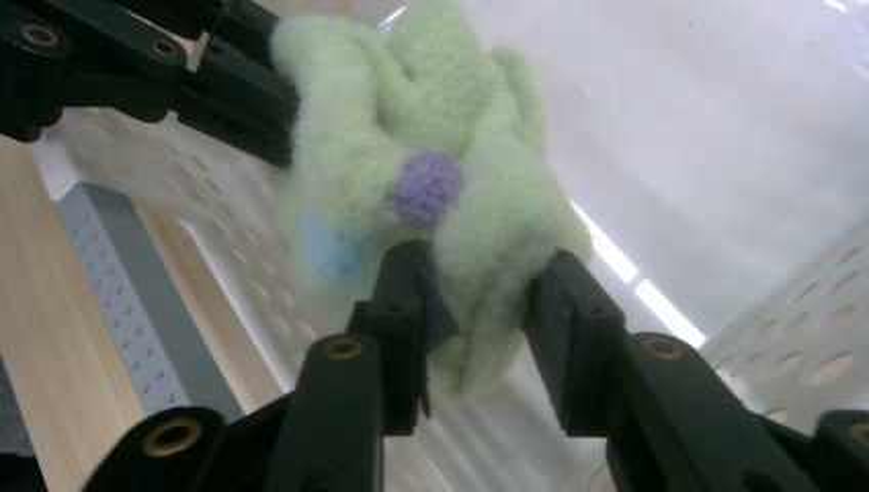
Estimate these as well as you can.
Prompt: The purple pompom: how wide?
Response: 12 millimeters

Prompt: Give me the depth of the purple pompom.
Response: 85 millimeters

